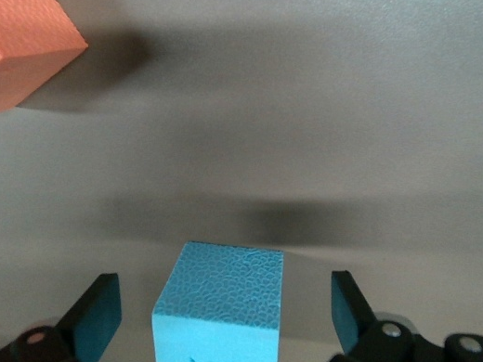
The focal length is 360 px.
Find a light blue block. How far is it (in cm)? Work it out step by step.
Pixel: (220, 298)
Endpoints: (156, 303), (281, 309)
Apparent size = sqrt((281 - 156)^2 + (309 - 303)^2) = 125 px
Actual size: about 6.0 cm
Depth = focal length * actual size / apparent size = 360 * 6.0 / 125 = 17.3 cm
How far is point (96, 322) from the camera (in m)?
0.125
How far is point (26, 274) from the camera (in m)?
0.242
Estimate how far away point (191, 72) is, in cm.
18.2
